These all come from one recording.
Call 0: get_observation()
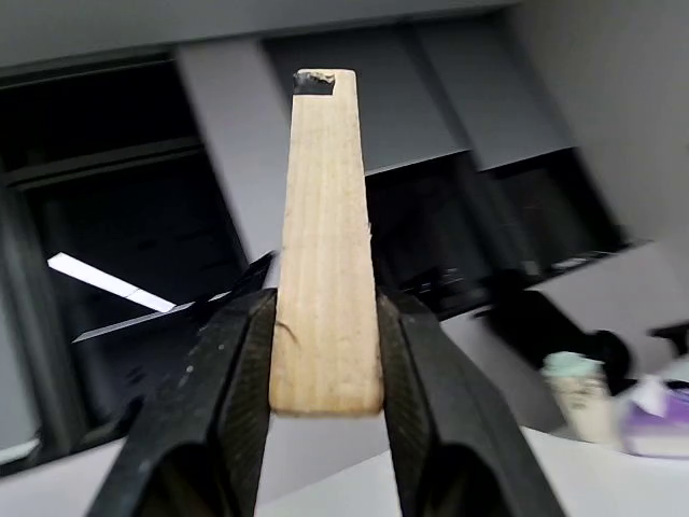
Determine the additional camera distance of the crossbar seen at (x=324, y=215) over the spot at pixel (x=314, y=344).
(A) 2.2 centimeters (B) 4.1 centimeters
(A) 2.2 centimeters
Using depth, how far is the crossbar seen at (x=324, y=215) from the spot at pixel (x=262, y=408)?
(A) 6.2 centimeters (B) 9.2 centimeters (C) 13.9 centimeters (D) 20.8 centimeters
(A) 6.2 centimeters
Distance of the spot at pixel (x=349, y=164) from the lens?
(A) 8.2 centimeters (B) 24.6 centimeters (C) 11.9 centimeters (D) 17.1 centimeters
(C) 11.9 centimeters
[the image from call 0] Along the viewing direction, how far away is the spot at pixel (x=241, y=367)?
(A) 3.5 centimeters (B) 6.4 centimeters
(B) 6.4 centimeters
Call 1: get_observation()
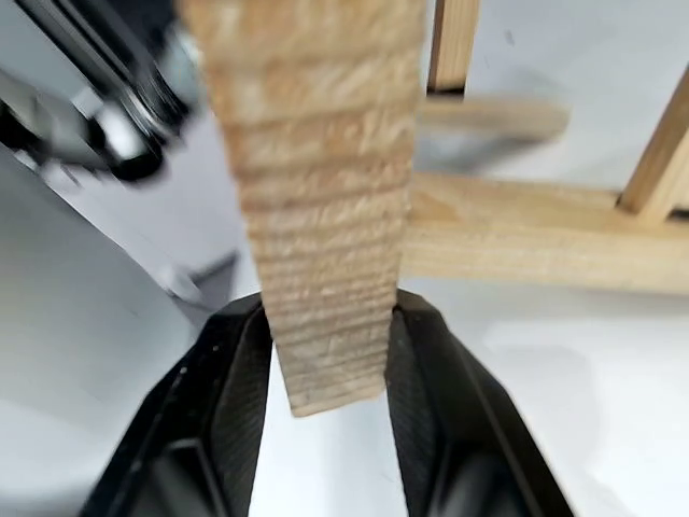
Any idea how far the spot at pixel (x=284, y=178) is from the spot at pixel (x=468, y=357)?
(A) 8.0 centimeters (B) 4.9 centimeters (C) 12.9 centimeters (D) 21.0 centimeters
(B) 4.9 centimeters
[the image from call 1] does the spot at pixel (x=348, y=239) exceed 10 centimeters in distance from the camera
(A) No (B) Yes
(A) No
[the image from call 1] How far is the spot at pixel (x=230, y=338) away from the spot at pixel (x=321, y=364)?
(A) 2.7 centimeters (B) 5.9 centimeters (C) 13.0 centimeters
(A) 2.7 centimeters
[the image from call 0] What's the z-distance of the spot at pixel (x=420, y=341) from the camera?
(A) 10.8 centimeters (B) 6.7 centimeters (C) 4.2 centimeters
(B) 6.7 centimeters
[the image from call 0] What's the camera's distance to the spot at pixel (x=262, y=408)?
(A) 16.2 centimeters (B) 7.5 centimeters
(B) 7.5 centimeters
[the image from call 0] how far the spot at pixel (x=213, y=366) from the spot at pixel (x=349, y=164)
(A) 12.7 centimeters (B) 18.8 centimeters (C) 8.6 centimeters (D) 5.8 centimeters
(C) 8.6 centimeters
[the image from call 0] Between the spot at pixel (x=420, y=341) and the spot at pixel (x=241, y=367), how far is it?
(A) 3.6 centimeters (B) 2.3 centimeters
(A) 3.6 centimeters
